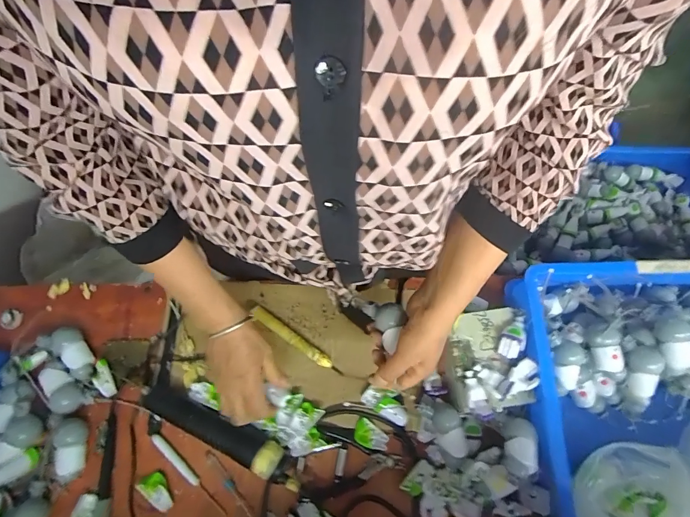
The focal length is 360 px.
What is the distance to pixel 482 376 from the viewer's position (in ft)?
1.474

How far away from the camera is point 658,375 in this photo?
447 millimetres

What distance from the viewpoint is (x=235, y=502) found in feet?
1.469

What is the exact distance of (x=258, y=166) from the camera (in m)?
0.162

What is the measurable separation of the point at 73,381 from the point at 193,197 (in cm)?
39.0

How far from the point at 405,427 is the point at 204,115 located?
18.19 inches

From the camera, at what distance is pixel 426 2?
11.7cm

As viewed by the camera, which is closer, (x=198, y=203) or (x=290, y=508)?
(x=198, y=203)

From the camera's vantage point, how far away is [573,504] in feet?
1.294

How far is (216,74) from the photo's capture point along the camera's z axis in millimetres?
123

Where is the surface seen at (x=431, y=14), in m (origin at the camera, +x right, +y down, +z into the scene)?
(0.028, -0.080, 0.118)

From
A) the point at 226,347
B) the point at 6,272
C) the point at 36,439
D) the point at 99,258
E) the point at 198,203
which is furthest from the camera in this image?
the point at 6,272

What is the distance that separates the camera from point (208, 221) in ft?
0.874

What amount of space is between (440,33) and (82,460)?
58.1cm

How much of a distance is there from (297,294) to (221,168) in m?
0.382

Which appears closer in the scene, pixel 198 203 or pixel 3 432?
pixel 198 203

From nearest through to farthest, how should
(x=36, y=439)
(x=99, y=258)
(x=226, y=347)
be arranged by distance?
(x=226, y=347)
(x=36, y=439)
(x=99, y=258)

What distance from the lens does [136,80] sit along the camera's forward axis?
0.124 meters

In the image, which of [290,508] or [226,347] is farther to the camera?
[290,508]

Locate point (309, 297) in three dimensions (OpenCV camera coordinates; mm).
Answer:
(-53, 58, 535)

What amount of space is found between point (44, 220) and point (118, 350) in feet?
1.512

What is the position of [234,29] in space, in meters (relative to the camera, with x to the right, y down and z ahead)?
(-0.035, -0.073, 0.115)

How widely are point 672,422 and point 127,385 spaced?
2.355 feet
